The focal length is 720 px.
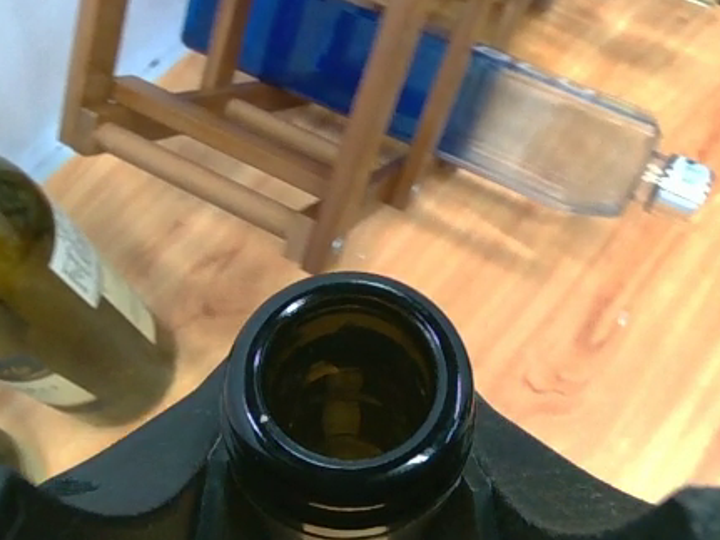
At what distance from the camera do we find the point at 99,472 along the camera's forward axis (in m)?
0.081

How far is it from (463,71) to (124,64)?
0.272 metres

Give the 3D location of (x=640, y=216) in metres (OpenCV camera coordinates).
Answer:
(0.179, -0.034, 0.460)

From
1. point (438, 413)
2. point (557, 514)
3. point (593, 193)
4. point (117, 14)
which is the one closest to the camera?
point (557, 514)

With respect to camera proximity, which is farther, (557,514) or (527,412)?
(527,412)

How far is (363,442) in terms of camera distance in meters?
0.133

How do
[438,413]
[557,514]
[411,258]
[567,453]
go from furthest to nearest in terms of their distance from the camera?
[411,258] > [567,453] > [438,413] > [557,514]

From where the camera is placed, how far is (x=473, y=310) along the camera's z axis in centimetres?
44.0

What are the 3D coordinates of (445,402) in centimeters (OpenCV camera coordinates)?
(1.1, 1.7, 9.4)

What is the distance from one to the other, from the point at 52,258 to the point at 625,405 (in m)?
0.315

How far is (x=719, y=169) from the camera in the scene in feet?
1.545

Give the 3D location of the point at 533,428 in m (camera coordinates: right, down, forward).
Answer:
(0.099, 0.090, 0.411)

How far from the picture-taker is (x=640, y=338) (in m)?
0.429

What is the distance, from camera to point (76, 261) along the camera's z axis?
0.289 metres

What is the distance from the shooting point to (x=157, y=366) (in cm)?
40.1

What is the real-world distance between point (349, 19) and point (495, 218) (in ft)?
0.505

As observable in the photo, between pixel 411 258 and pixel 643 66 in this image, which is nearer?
pixel 411 258

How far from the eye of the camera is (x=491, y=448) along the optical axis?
0.300ft

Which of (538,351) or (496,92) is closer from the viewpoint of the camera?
(496,92)

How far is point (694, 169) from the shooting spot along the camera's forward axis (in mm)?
374

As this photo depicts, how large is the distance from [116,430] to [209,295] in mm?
97

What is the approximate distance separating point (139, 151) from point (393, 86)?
11.0 centimetres

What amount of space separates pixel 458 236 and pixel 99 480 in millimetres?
396
